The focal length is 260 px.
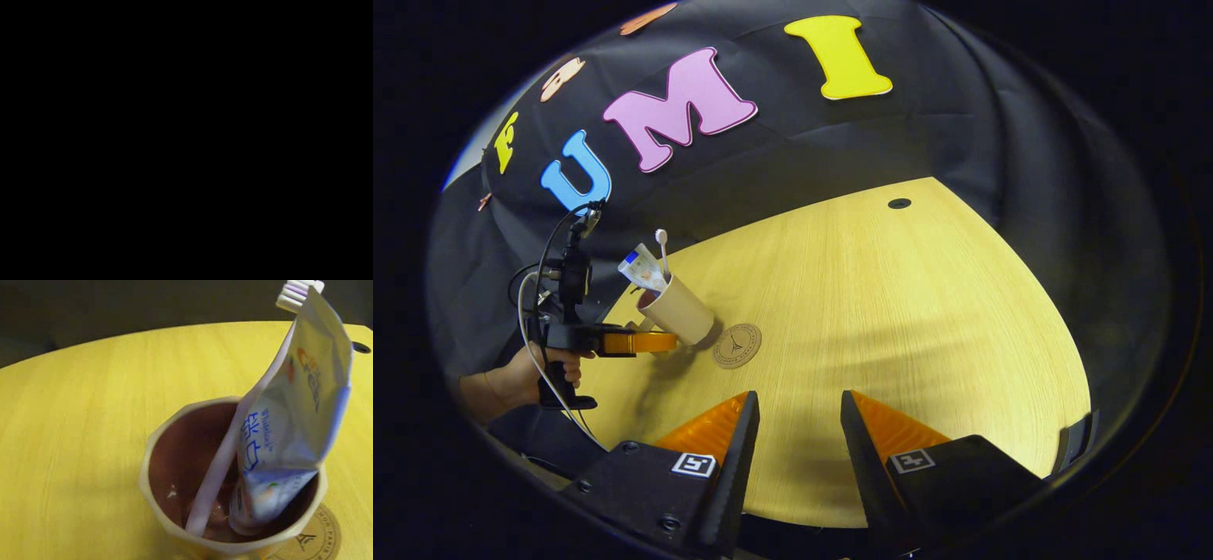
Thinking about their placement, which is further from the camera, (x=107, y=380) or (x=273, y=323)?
(x=273, y=323)

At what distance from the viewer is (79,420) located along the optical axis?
12.66 inches

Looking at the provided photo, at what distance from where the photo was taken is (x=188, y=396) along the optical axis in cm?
33.7

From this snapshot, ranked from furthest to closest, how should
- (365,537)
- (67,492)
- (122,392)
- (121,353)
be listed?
(121,353)
(122,392)
(67,492)
(365,537)

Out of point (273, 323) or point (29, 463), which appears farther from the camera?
point (273, 323)

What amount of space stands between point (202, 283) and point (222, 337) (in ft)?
0.402

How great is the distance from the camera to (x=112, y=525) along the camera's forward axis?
0.704 ft

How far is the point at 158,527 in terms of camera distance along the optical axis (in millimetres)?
211

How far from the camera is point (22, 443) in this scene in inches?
11.92

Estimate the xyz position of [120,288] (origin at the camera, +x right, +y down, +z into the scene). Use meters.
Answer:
(-0.122, -0.256, 0.380)

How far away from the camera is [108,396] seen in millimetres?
350

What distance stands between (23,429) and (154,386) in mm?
206

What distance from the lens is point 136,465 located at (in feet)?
0.866

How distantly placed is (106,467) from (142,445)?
49mm

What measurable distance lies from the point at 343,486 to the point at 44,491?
32.2cm

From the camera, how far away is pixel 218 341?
17.29 inches

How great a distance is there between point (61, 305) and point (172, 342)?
22.5cm

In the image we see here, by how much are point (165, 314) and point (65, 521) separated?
1.337 feet

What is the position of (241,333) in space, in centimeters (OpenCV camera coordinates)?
(9.7, -18.9, 45.9)

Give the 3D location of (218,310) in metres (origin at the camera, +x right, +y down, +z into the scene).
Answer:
(0.053, -0.244, 0.459)

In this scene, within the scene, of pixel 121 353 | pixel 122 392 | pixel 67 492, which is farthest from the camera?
pixel 121 353

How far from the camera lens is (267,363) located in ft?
1.253

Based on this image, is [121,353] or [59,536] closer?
[59,536]
